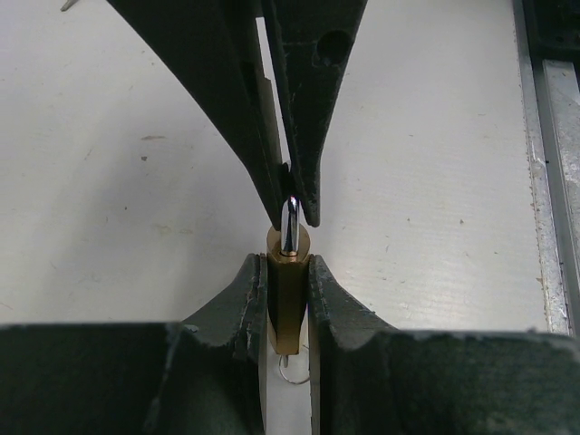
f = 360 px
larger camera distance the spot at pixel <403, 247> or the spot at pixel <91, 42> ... spot at pixel <91, 42>
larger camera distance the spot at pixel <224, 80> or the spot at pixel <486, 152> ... spot at pixel <486, 152>
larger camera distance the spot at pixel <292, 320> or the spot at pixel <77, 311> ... spot at pixel <77, 311>
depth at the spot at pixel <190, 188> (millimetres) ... 208
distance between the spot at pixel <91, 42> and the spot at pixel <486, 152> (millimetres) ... 295
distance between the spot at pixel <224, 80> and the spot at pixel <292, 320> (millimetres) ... 89
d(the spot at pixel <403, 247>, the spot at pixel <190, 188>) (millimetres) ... 125
